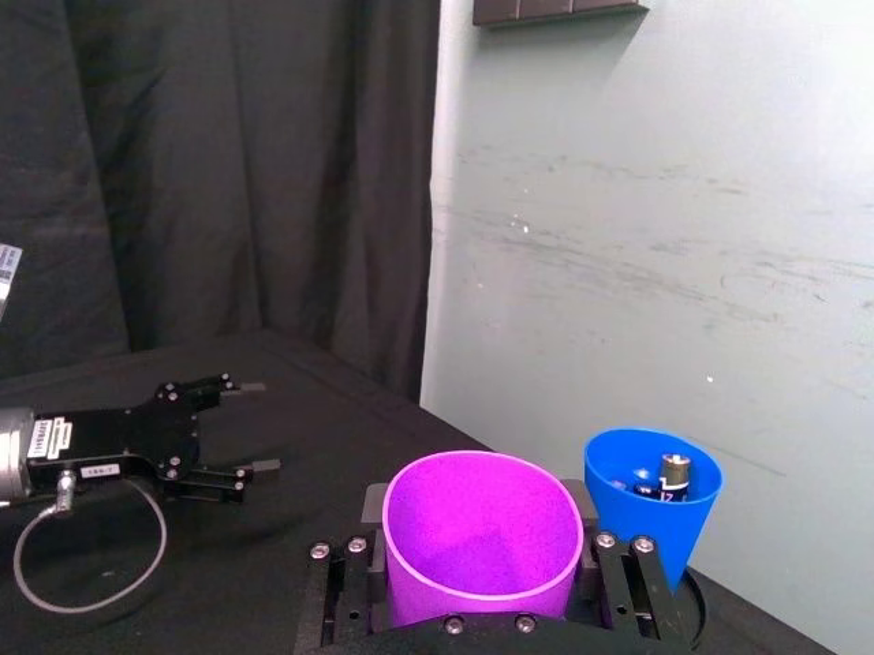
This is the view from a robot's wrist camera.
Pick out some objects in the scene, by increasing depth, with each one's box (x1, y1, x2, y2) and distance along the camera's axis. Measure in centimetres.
battery: [660, 453, 691, 502], 26.8 cm
battery: [632, 483, 660, 499], 28.0 cm
blue cup: [584, 428, 722, 591], 29.0 cm

